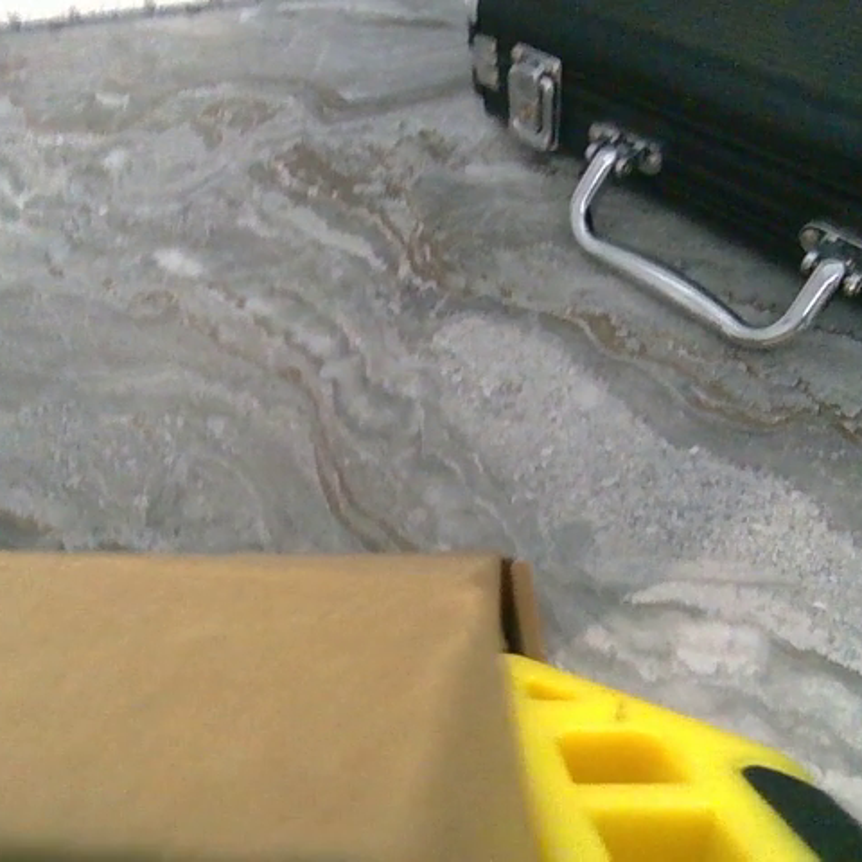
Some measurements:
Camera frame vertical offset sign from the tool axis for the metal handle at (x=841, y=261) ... up
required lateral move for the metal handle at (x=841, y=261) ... right
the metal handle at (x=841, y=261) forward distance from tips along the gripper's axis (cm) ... 15.3
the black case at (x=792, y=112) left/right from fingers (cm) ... right 12.1
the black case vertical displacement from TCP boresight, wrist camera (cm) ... up 7.0
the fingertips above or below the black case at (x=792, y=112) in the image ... below
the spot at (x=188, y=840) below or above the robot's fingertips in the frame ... below
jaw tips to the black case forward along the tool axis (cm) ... 17.1
